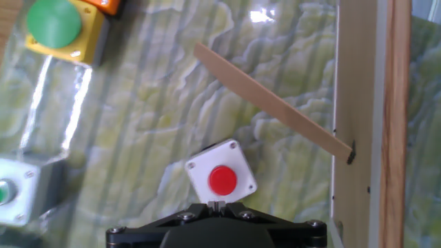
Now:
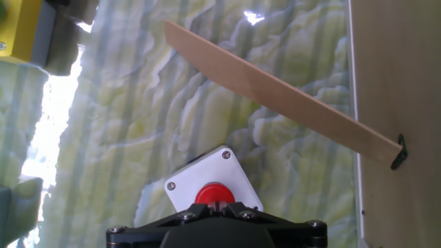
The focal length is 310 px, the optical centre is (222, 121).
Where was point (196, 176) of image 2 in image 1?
[210, 159]
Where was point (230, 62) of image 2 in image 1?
[242, 77]
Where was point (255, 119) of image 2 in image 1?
[257, 119]
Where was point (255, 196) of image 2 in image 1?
[253, 179]
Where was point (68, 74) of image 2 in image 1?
[116, 74]
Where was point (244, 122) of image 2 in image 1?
[248, 121]
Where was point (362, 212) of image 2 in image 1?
[333, 197]
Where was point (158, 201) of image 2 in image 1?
[177, 178]
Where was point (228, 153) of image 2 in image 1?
[235, 144]
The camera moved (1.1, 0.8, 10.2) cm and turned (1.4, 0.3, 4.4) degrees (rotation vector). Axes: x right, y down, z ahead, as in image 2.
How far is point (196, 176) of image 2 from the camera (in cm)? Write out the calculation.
In image 1: (210, 159)
Lens distortion: small
With the camera's turn undone = (210, 159) rotated by (-1.4, -0.3, -4.4) degrees = (212, 168)
Parallax in x = 212 - 196 = 16 px
Pixels from centre = 212 - 222 = -10 px
Depth = (focal length · move right - pixels from centre · move ahead) / parallax = (310 · 1.1 - (-10) · 10.2) / 16 = (341 - (-102)) / 16 = 443 / 16 = 27.7 cm
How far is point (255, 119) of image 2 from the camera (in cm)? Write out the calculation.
In image 1: (257, 119)
Lens distortion: small
With the camera's turn undone = (257, 119) rotated by (-1.4, -0.3, -4.4) degrees = (255, 124)
Parallax in y = 124 - 119 = 5 px, too small to triangulate
Depth ≈ 35.7 cm
